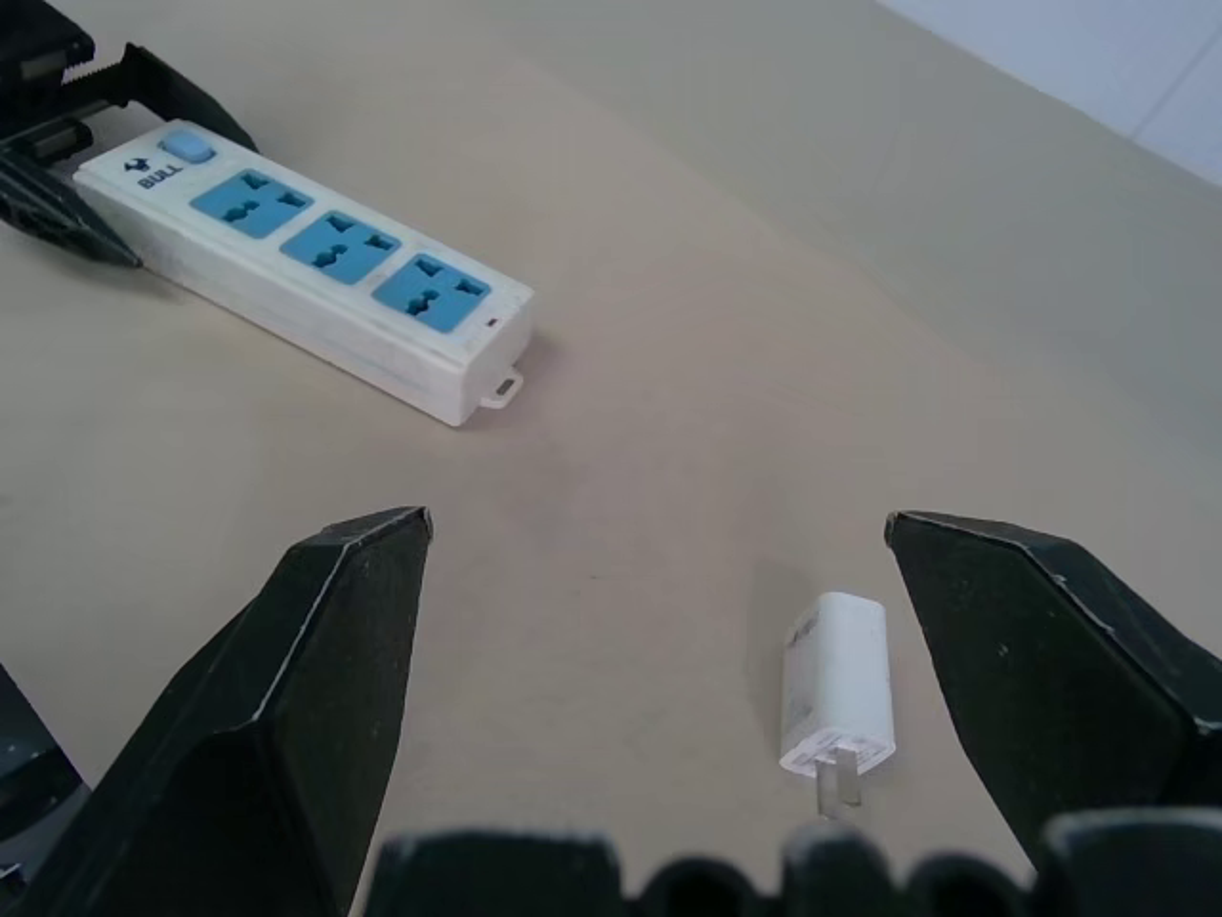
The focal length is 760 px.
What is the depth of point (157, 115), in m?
0.35
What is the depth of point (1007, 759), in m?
0.08
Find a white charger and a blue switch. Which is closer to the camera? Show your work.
White charger: pixel (837, 725), depth ≈ 21.2 cm
Blue switch: pixel (184, 144), depth ≈ 29.0 cm
Comparison: 21.2 < 29.0
Answer: white charger
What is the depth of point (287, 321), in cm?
28.1
